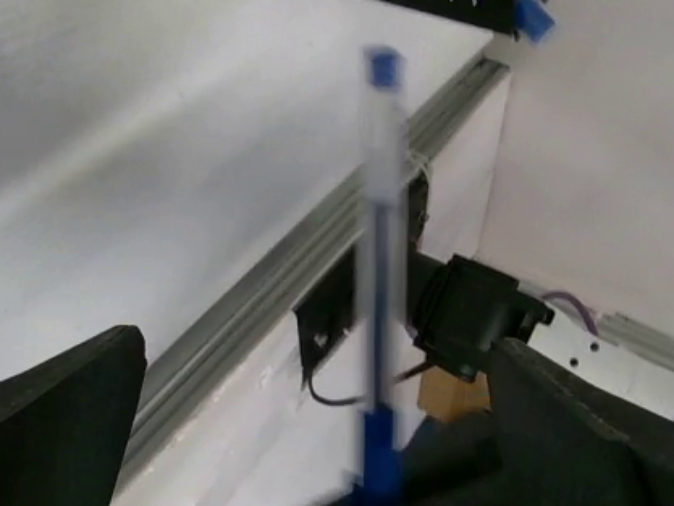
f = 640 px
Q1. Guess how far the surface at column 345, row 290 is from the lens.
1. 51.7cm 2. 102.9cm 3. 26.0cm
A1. 1. 51.7cm

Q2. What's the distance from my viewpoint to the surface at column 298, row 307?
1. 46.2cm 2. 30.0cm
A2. 1. 46.2cm

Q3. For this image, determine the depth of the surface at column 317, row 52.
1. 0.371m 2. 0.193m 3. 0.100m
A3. 1. 0.371m

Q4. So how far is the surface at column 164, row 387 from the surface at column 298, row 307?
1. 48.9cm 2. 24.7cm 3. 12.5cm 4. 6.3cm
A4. 3. 12.5cm

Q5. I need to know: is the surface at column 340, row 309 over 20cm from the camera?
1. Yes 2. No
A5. 1. Yes

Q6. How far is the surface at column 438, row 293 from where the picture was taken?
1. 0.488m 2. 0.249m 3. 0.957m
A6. 1. 0.488m

